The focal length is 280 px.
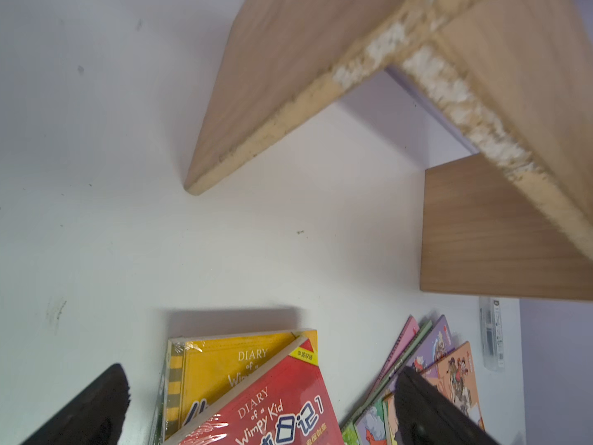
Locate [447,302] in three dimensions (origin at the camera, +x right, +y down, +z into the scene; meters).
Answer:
(0.247, 0.126, 0.505)

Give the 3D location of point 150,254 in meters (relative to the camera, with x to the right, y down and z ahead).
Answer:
(-0.124, 0.025, 0.219)

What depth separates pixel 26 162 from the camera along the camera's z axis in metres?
0.175

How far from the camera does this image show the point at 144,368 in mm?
206

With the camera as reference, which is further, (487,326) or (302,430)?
(487,326)

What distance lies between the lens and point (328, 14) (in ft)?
0.392

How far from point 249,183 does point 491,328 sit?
535 mm

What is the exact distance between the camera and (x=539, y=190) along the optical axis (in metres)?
0.151

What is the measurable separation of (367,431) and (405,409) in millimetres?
295

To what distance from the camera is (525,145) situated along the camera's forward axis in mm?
129

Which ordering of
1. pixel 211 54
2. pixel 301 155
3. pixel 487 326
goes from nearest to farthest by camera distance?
1. pixel 211 54
2. pixel 301 155
3. pixel 487 326

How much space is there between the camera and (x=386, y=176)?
1.464ft

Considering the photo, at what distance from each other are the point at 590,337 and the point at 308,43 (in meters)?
0.819

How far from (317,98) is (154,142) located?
18.0 cm

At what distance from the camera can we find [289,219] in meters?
0.316

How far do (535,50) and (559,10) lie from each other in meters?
0.092

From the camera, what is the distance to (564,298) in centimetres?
35.0

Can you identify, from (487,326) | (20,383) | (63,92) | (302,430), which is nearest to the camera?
(20,383)

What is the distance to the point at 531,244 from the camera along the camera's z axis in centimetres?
38.5

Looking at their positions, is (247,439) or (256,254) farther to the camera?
(256,254)

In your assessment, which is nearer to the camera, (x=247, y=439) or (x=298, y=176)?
(x=247, y=439)

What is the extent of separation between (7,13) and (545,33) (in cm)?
35.9

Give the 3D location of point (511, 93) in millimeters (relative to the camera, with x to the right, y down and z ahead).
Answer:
(87, -50, 127)
